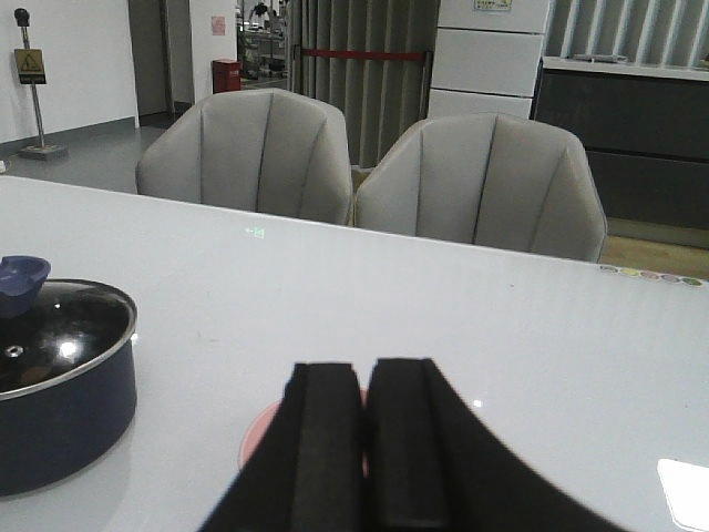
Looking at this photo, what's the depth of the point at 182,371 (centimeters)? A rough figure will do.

About 53 cm.

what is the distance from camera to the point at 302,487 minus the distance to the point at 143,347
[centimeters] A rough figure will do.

About -49 cm.

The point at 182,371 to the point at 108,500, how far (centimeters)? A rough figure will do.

About 15 cm.

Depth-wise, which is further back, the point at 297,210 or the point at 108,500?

The point at 297,210.

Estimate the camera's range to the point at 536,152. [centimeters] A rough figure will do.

About 110 cm.

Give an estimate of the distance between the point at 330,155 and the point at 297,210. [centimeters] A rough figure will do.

About 15 cm.

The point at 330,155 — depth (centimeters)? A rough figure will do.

About 115 cm.

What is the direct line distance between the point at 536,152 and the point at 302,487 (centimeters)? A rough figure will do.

About 112 cm.

